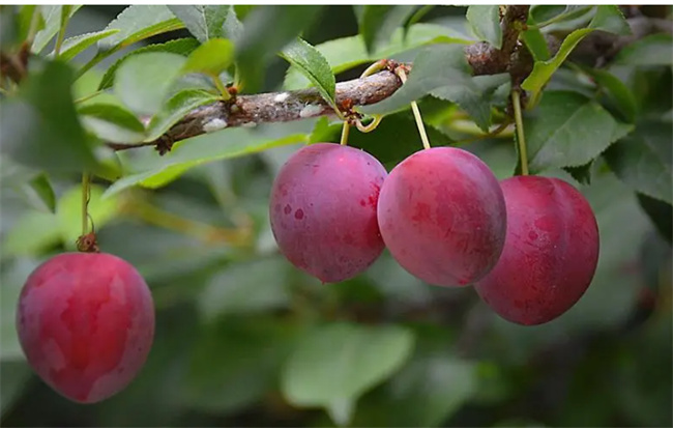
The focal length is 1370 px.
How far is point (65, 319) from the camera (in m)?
0.396
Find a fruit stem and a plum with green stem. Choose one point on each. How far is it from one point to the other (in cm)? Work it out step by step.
Fruit stem: pixel (520, 132), depth ≈ 42.8 cm
Plum with green stem: pixel (328, 210), depth ≈ 38.0 cm
Offset across the image ≈ 6.4 cm
Depth offset = 42.8 - 38.0 = 4.8 cm
Distance = √(offset across the image² + depth offset²) = √(6.4² + 4.8²) = 8.0 cm
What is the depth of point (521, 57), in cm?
43.3
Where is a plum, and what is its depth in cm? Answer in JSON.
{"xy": [86, 324], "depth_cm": 39.7}
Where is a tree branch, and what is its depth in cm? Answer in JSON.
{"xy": [355, 88], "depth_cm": 39.9}
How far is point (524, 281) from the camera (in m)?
0.392
